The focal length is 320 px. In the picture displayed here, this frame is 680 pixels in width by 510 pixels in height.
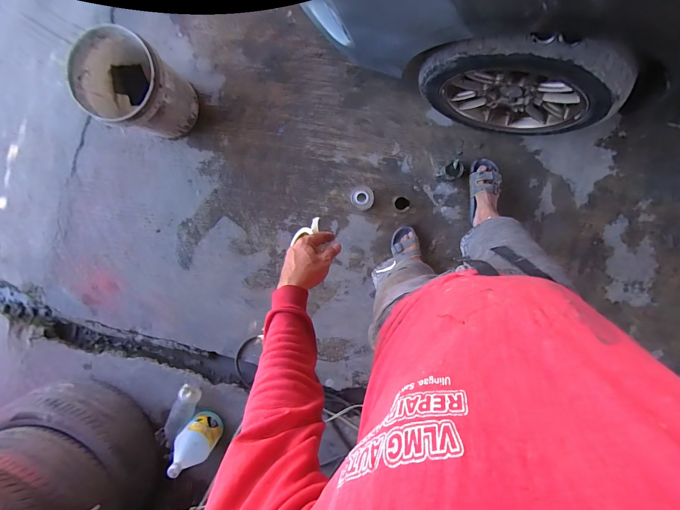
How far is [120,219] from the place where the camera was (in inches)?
55.80

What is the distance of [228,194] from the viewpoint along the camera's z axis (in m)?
1.364

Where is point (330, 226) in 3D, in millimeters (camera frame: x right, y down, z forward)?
(-38, -118, 1344)

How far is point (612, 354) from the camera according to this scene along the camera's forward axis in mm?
244

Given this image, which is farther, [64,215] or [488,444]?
[64,215]

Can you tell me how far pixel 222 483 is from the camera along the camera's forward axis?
28.5cm

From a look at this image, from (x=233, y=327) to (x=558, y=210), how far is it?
1397 millimetres

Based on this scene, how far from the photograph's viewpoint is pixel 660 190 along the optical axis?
119.0cm

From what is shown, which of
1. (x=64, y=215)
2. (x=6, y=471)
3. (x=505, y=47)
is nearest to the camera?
(x=505, y=47)

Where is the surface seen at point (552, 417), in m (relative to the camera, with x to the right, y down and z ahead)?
(0.134, 0.102, 0.204)

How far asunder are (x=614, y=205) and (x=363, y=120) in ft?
3.278

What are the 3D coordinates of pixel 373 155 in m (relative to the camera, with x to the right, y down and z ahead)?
(0.134, -0.396, 1.286)

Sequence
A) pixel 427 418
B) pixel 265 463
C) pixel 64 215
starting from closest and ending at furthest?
pixel 427 418 < pixel 265 463 < pixel 64 215

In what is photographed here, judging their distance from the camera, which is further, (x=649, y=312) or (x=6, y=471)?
(x=649, y=312)

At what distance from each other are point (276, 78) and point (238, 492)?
4.526 ft

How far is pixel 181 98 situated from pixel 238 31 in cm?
37.6

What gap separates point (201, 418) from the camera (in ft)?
4.486

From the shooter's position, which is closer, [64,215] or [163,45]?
[163,45]

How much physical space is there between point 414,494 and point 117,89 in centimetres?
157.2

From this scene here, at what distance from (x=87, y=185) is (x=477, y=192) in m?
1.629

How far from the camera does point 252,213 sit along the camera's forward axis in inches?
53.63

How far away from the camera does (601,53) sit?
2.323 feet

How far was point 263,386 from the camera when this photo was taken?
40.9 cm
